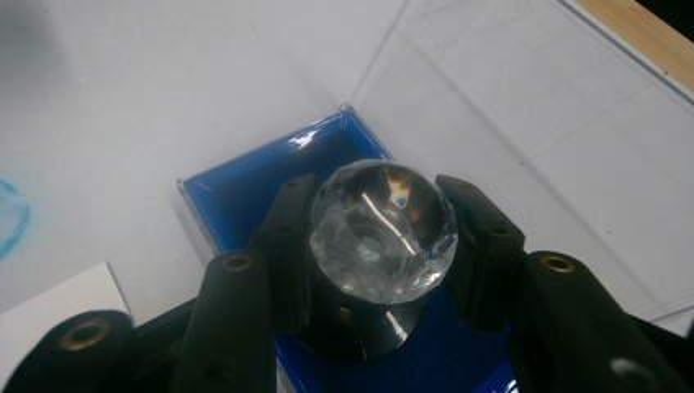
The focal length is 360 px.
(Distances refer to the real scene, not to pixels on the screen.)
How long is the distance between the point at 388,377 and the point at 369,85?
152mm

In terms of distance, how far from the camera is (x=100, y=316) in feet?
0.20

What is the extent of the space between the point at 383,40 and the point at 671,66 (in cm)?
24.0

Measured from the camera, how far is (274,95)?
0.19 metres

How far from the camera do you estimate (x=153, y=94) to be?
18.3 cm

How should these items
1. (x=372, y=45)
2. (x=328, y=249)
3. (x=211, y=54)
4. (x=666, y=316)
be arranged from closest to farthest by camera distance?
(x=328, y=249) < (x=666, y=316) < (x=211, y=54) < (x=372, y=45)

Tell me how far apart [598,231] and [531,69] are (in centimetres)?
11.4

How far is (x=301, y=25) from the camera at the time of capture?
222 mm

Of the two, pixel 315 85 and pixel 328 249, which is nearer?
pixel 328 249

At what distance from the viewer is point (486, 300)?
8.0 cm

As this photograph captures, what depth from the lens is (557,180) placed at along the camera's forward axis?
19.2 centimetres

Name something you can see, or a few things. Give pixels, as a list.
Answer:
- clear faceted knob (385,230)

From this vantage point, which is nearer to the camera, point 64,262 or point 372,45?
point 64,262

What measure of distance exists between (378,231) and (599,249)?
5.82 inches

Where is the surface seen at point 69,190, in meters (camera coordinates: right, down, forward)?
(-0.121, -0.002, 0.154)

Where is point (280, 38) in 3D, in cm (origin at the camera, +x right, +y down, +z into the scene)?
(-4.0, -9.5, 21.4)

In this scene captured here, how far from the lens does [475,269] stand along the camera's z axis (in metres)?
0.08

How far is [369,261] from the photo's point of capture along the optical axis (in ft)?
0.28
